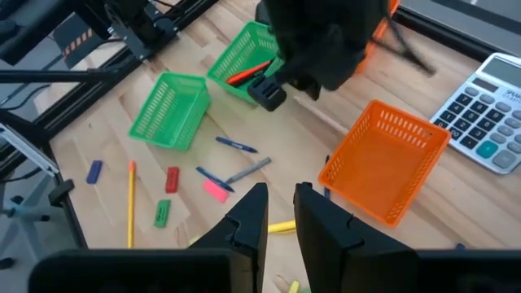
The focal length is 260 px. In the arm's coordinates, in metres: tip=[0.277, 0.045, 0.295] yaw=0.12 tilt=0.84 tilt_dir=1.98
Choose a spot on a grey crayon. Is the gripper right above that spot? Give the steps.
Grey crayon: pixel (266, 161)
Spot straight below the gripper: (332, 249)
Gap right in the image ≈ -0.094 m
Gap up in the image ≈ 0.145 m
Image right, in the arm's axes = (cos(yaw), sin(yaw)) = (cos(0.12), sin(0.12)) = (0.993, 0.120)
Image up, in the arm's axes = (-sin(yaw), cos(yaw)) = (-0.120, 0.993)
Move = gap right · image right + gap up · image up = -0.094 · (0.993, 0.120) + 0.145 · (-0.120, 0.993) = (-0.111, 0.133) m
Target = tip + move = (0.277, 0.045) + (-0.111, 0.133) = (0.166, 0.178) m
Length of the move = √((-0.111)² + 0.133²) = 0.173 m
Lined up (within 0.02 m)? 0.173 ≥ 0.02, so no
